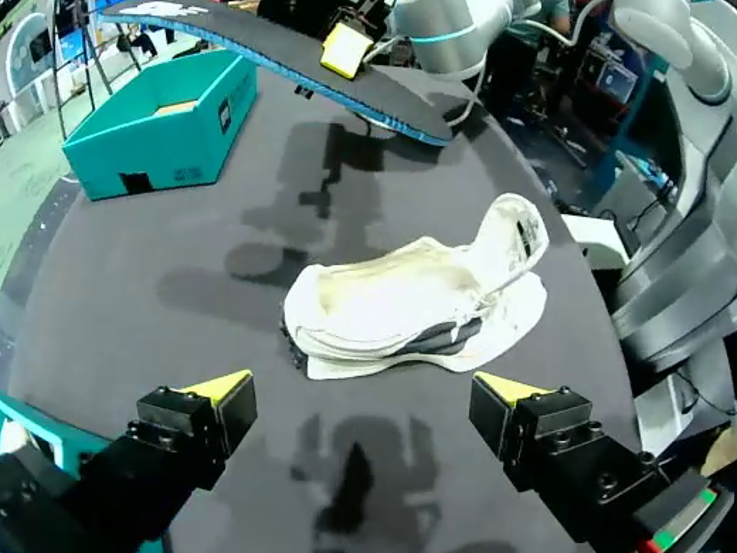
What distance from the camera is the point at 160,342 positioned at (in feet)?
0.915

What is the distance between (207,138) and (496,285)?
0.426m

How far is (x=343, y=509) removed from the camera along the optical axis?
0.216 metres

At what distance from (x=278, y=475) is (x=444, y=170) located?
50.6 centimetres

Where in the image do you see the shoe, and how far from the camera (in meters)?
(417,308), 0.242 meters

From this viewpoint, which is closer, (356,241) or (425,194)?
(356,241)

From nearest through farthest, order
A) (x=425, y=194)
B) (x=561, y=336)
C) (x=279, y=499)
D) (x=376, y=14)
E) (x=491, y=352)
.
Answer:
(x=376, y=14) < (x=279, y=499) < (x=491, y=352) < (x=561, y=336) < (x=425, y=194)

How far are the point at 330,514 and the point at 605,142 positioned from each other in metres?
4.392

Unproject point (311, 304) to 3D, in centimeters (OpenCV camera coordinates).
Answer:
(-4.1, 2.0, 21.2)

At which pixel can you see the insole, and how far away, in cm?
(288, 50), 12.6 cm

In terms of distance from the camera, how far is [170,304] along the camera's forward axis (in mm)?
306

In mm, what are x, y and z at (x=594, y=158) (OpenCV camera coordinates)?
(2341, -1220, 2277)

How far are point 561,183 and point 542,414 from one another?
2.408 m

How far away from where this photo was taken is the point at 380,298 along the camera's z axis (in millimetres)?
260

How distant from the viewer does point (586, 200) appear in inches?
70.70

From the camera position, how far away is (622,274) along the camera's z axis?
630mm

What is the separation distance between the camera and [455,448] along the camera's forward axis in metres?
0.257

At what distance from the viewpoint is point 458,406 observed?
28.2cm

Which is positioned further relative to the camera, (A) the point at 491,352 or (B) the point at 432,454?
(A) the point at 491,352
